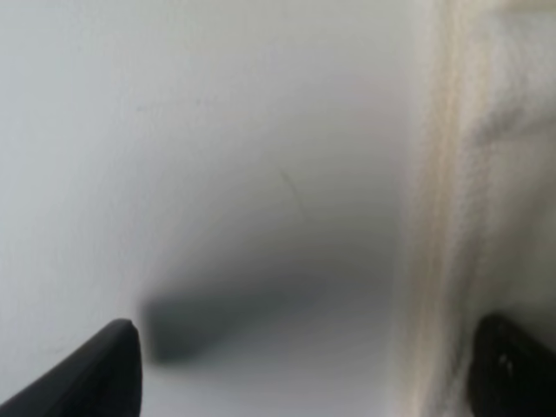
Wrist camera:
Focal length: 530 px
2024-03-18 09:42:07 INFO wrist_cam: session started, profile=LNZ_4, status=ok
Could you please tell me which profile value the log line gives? The log line gives the profile as LNZ_4.
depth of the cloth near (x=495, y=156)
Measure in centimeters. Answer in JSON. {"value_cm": 9.8}
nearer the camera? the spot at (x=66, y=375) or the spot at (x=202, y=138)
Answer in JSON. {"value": "spot at (x=66, y=375)"}
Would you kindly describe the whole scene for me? A smooth, pale grey surface fills the left and middle of the view, with a soft dark shadow near the bottom and a few faint marks. Along the right side is some off-white fabric with a cream-coloured edge and a fold near the top. Dark gripper tips show at the lower left and lower right, and the picture is rather blurry.
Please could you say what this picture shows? It shows a blurry close-up of pale fabric on the right beside a smooth light grey surface, with dark gripper tips at the bottom corners.
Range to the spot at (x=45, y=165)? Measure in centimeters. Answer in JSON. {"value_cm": 11.2}
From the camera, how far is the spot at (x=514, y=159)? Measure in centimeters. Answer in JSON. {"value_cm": 9.7}
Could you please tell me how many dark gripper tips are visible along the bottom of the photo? Two gripper tips
